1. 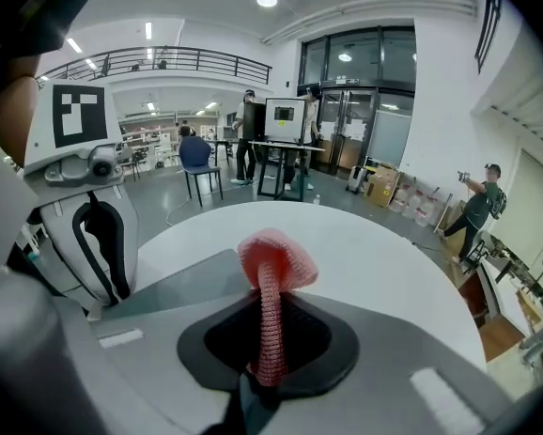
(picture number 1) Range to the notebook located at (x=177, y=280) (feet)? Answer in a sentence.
The range from the camera to the notebook located at (x=177, y=280) is 0.4 feet.
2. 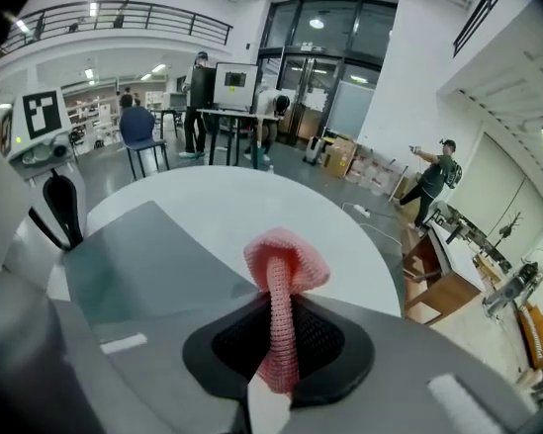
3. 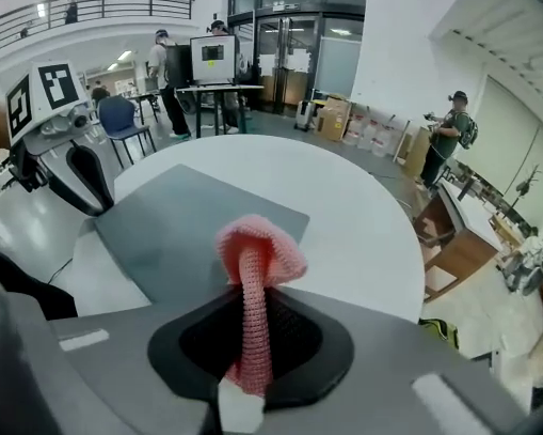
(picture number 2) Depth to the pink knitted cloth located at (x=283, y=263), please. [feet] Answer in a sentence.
Measured from the camera, the pink knitted cloth located at (x=283, y=263) is 0.3 feet away.
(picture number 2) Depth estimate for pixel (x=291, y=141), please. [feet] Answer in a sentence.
The photo places pixel (x=291, y=141) at a depth of 13.2 feet.
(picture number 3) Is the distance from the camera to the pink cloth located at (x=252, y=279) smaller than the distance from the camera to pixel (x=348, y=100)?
yes
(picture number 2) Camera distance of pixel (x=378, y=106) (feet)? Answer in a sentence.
The distance from the camera to pixel (x=378, y=106) is 7.6 feet.
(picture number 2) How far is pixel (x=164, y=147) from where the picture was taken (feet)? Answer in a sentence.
The photo places pixel (x=164, y=147) at a depth of 4.9 feet.
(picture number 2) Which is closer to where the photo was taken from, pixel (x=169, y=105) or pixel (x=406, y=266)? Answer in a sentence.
Of pixel (x=169, y=105) and pixel (x=406, y=266), the camera is closer to pixel (x=406, y=266).
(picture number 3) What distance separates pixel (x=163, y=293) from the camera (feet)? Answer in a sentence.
Along the camera's viewing axis, pixel (x=163, y=293) is 0.3 feet out.
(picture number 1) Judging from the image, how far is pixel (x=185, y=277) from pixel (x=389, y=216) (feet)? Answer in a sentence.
The vector from pixel (x=185, y=277) to pixel (x=389, y=216) has a length of 9.9 feet.
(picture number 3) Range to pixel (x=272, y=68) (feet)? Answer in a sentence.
The distance between the camera and pixel (x=272, y=68) comes out to 10.3 feet.
